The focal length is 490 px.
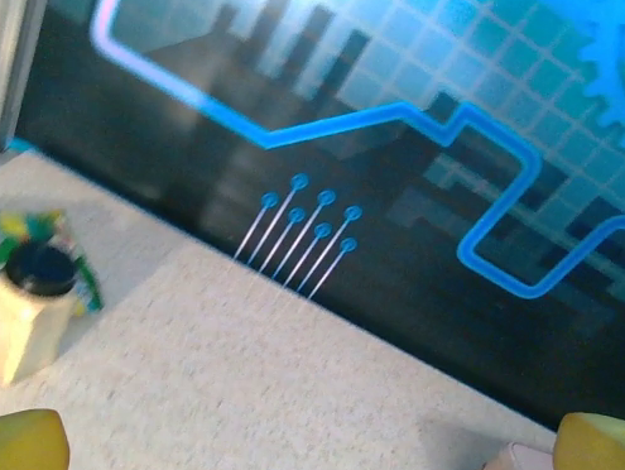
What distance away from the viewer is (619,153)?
0.530m

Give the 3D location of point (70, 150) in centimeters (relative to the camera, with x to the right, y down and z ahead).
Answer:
(-28.9, -10.0, 58.2)

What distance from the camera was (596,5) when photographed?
46.9 centimetres

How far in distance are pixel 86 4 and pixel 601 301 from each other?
2.239 feet

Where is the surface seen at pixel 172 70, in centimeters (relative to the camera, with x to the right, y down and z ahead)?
(-15.0, -17.6, 53.0)

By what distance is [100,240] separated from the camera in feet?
1.678

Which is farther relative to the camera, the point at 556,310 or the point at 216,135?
the point at 556,310

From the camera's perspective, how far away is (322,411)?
19.39 inches

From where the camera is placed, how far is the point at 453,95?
0.517m

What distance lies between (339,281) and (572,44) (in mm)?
358

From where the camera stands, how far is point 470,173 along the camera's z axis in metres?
0.554

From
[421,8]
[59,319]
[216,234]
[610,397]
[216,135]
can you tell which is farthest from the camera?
[610,397]

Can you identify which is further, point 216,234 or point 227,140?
point 216,234

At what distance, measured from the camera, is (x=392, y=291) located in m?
0.632

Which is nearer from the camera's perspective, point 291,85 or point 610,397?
point 291,85

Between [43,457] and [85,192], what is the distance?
52.6 centimetres

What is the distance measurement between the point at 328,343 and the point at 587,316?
335 millimetres

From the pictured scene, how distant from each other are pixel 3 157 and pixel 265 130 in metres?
0.295

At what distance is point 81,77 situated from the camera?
1.780 ft

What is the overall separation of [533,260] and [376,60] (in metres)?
0.303

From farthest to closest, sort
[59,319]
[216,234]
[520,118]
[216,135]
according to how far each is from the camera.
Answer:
[216,234] > [216,135] > [520,118] > [59,319]

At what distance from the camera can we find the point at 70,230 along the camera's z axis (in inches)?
18.71

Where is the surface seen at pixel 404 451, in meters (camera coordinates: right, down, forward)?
(0.097, 0.228, 0.508)
